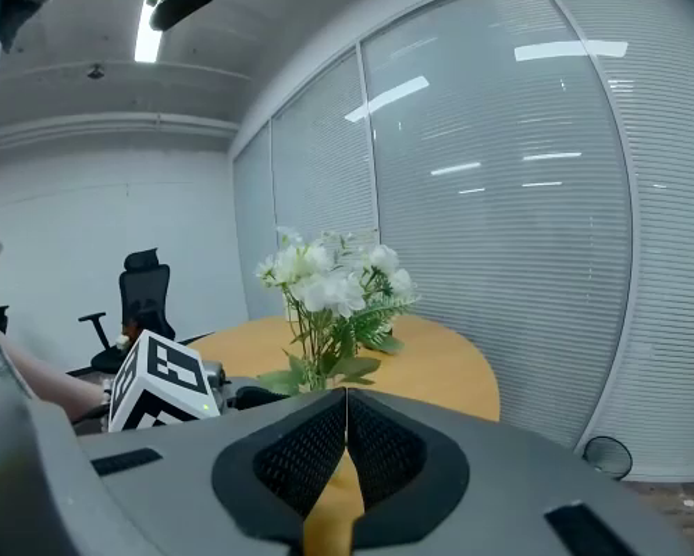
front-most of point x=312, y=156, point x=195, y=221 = Point x=312, y=156.
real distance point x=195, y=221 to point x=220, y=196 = 0.45 meters.
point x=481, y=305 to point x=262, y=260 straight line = 1.95 meters.
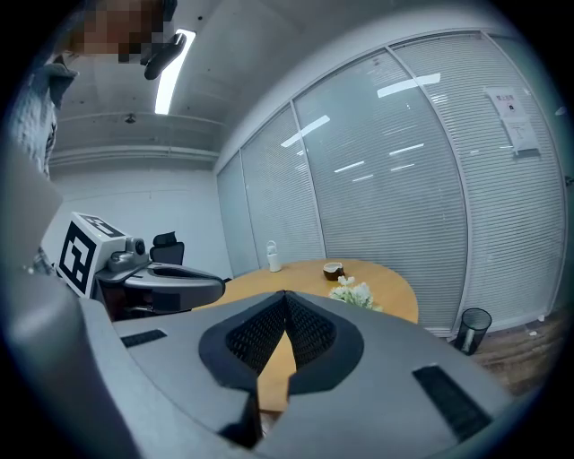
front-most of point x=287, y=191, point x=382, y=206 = Point x=382, y=206.
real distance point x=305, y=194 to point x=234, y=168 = 1.48 meters.
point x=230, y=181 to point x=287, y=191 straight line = 1.33 meters.
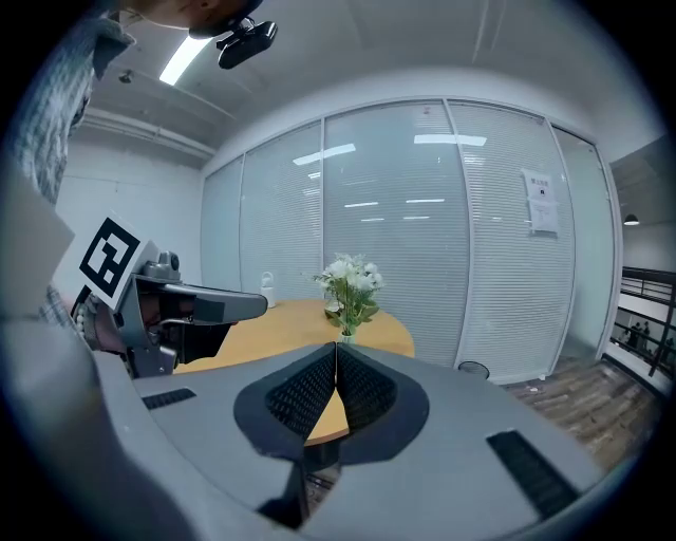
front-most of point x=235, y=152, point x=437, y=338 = Point x=437, y=338.
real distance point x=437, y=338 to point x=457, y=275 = 0.48 meters.
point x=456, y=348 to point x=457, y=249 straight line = 0.72 meters.
